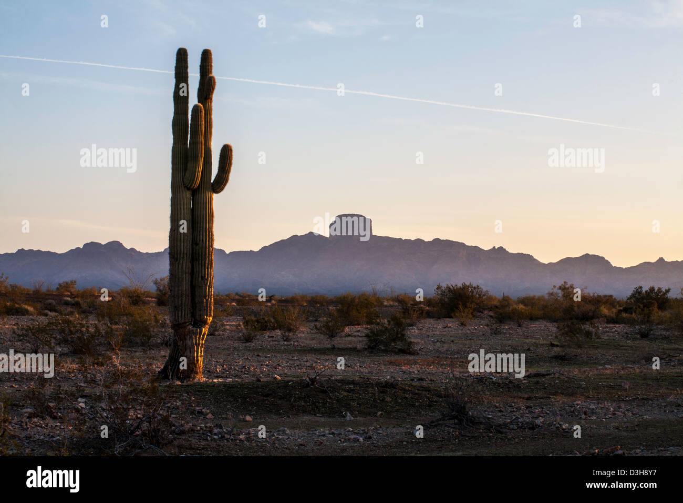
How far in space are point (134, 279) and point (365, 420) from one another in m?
24.6

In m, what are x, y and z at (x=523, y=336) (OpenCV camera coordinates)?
(7.39, 3.45, 23.47)

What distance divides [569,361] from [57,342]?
14.5 metres

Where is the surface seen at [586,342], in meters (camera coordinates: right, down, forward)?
(8.48, 3.13, 19.98)

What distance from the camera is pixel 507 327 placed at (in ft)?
89.6

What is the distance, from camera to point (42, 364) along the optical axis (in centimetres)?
1366

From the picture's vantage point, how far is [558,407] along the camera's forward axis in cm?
1023

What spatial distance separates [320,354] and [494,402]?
7.75 m

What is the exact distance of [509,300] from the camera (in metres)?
44.0

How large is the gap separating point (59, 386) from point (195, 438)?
285 centimetres

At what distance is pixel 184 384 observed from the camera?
11383 millimetres

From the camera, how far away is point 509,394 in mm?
11680

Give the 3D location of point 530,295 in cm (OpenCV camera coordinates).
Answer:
(1506, 354, 4606)

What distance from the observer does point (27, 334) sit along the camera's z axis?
607 inches

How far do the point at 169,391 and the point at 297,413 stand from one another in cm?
228

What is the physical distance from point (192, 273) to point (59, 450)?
5.65 m

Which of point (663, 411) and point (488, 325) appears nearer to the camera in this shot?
point (663, 411)

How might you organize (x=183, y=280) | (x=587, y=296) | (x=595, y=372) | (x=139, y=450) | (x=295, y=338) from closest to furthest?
(x=139, y=450), (x=183, y=280), (x=595, y=372), (x=295, y=338), (x=587, y=296)

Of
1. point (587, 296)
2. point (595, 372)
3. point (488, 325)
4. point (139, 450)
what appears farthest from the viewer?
point (587, 296)

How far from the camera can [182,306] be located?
12.2m

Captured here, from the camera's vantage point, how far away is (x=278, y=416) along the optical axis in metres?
9.77
